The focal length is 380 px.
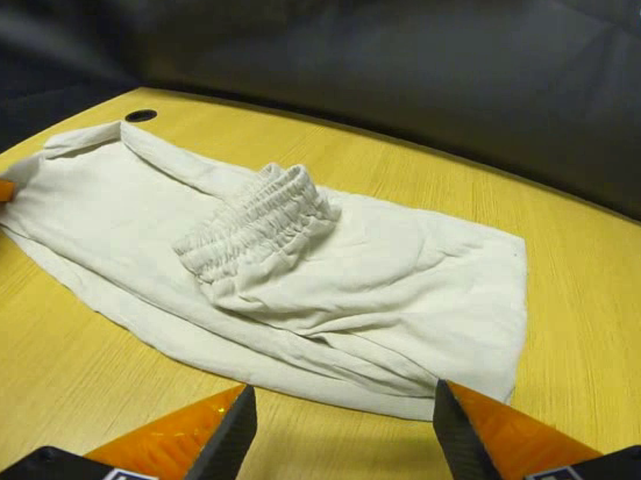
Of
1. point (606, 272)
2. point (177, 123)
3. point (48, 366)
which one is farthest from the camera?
point (177, 123)

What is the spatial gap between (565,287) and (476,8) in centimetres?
41.8

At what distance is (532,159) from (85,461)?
0.622 meters

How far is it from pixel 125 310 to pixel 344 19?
49.1cm

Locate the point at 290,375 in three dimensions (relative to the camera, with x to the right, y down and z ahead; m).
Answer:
(-0.022, 0.106, 0.241)

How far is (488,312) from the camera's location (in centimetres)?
26.6

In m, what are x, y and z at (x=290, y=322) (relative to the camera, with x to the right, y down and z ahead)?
(-0.022, 0.066, 0.256)

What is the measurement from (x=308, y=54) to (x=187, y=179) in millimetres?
290

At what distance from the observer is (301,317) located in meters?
0.255

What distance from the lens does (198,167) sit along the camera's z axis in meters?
0.418

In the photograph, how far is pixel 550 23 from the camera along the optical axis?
347 millimetres

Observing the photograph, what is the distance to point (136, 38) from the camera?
561mm

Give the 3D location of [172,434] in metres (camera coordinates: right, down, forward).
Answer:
(-0.051, 0.074, 0.104)

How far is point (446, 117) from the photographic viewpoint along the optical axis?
0.509 metres

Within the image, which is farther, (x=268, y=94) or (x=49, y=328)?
(x=268, y=94)

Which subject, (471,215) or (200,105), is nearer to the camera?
(471,215)

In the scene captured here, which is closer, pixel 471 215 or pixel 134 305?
pixel 134 305

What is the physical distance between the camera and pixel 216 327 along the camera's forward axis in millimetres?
260

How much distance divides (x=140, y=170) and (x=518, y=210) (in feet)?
1.661

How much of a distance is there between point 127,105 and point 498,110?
2.236 feet

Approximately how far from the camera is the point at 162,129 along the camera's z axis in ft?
1.794

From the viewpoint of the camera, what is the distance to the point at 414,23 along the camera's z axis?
418 millimetres

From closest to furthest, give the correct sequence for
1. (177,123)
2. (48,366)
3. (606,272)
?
(48,366) < (606,272) < (177,123)
